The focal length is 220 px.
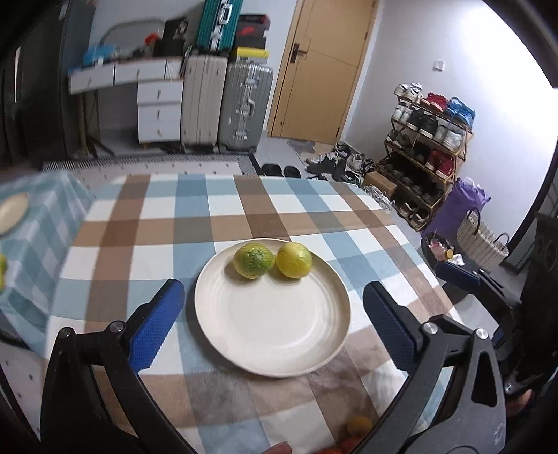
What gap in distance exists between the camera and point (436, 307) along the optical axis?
11.35 inches

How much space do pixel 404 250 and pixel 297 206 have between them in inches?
10.12

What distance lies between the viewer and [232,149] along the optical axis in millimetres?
1604

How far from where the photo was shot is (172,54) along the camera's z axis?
3.379 feet

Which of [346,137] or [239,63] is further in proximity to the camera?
[346,137]

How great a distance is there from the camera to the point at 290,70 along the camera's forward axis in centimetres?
172.3

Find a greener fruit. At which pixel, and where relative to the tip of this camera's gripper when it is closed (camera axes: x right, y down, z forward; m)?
[252, 261], offset (-0.025, 0.016, 0.121)

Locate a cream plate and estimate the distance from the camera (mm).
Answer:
(272, 335), 220 mm

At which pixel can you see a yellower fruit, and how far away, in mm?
[294, 260], 267 mm

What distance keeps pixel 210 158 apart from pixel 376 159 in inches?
64.06

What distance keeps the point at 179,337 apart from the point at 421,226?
164.4cm

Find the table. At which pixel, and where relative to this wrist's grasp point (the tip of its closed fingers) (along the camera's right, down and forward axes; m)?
(146,223), offset (-0.209, -0.026, 0.179)

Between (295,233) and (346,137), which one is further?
(346,137)

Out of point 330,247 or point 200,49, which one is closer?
point 330,247

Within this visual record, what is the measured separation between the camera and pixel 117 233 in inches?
10.87

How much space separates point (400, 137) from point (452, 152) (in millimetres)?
505

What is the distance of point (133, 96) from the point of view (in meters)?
1.339

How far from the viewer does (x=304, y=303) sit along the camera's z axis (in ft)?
0.859

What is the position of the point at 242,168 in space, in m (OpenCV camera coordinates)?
(-0.219, -0.359, 1.491)

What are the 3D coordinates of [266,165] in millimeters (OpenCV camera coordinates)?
(-50, -391, 1559)

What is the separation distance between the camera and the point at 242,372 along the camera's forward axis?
0.592ft
